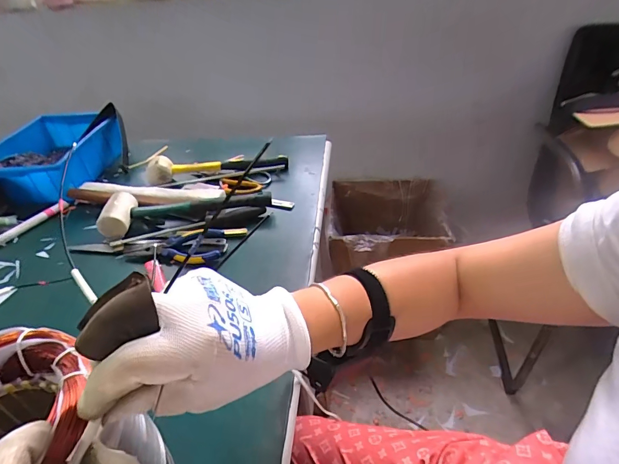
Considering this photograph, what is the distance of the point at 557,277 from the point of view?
31.2cm

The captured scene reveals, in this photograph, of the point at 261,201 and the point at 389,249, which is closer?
the point at 261,201

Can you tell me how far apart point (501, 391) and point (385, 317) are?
1098 millimetres

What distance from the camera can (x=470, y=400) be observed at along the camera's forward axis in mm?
1158

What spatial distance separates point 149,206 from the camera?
2.165 feet

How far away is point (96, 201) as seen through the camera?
71.9 centimetres

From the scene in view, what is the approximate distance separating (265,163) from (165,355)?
2.100 feet

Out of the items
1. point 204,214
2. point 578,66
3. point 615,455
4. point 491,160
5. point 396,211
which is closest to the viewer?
point 615,455

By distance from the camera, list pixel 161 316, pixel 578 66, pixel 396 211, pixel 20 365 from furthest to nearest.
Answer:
1. pixel 396 211
2. pixel 578 66
3. pixel 20 365
4. pixel 161 316

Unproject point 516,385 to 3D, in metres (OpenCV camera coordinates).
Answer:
(0.623, 0.461, 1.122)

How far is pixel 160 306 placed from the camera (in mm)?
199

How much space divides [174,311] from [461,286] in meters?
0.269

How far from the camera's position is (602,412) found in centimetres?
24.4

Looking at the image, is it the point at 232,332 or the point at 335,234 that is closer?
the point at 232,332

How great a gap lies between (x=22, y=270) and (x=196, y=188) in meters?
0.310

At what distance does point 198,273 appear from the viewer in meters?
0.239

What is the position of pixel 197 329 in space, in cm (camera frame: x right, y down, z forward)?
(-5.9, 5.2, 19.8)

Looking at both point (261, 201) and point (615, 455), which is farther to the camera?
point (261, 201)

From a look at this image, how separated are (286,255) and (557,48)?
1512 mm

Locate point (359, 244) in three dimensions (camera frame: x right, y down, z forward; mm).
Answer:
(145, 35, 1077)

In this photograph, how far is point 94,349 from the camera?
0.624 feet

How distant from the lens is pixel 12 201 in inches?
28.87

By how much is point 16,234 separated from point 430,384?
3.794 ft
